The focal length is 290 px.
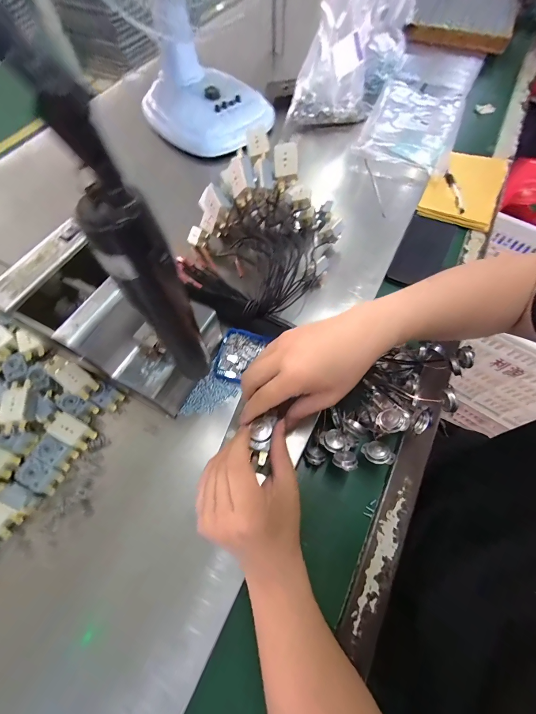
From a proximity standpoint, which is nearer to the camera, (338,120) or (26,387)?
(26,387)

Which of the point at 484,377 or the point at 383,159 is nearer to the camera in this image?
the point at 383,159

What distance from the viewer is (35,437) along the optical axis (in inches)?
13.59

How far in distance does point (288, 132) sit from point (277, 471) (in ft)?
2.369

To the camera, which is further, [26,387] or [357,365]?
[26,387]

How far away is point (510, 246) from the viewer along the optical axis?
2.611 feet

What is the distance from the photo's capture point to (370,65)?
0.675 metres

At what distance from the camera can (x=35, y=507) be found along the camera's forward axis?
1.040 ft

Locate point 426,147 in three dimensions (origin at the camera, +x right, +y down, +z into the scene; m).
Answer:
(0.320, -0.425, 0.580)

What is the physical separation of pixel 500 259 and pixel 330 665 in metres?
0.443

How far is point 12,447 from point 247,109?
73.6 cm

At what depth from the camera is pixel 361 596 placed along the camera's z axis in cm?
29.8

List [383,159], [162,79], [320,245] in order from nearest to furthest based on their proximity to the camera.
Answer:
[320,245]
[383,159]
[162,79]

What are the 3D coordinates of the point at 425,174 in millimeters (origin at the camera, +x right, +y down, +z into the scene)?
(306, -355, 556)

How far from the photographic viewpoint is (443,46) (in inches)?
33.10

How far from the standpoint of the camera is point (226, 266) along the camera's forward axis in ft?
1.706

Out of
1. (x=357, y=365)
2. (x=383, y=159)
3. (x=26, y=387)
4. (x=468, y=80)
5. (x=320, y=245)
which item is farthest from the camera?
(x=468, y=80)

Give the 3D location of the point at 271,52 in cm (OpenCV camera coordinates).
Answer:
(1.0, -89.4, 84.1)

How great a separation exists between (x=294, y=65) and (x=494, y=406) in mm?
1399

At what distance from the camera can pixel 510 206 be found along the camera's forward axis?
125.7cm

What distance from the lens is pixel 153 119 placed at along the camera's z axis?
629mm

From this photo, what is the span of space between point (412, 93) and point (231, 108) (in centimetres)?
44.6

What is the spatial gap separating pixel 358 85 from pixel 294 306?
24.44 inches
